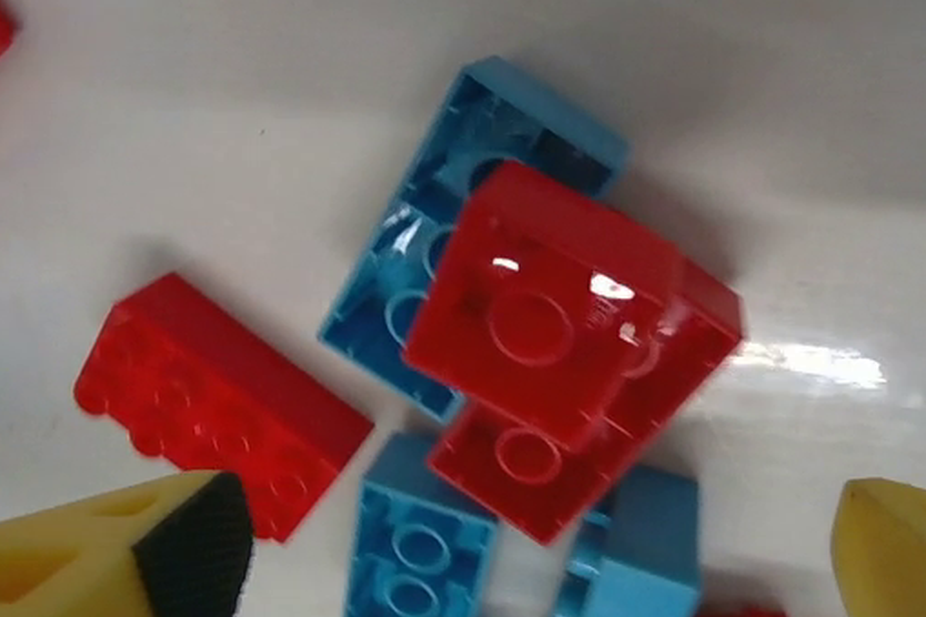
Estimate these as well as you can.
The blue lego at pixel (421, 556) is at a depth of 16.1cm.
The gap from the gripper tips to the red lego at pixel (202, 395) is around 10.1cm.
In the end effector's own frame, reaching the light-blue lego at pixel (628, 599) takes a move of 1.8cm right, 5.0cm down and 2.5cm forward.
You point straight at the blue lego at pixel (421, 556) after moving 2.6cm left and 6.1cm down.
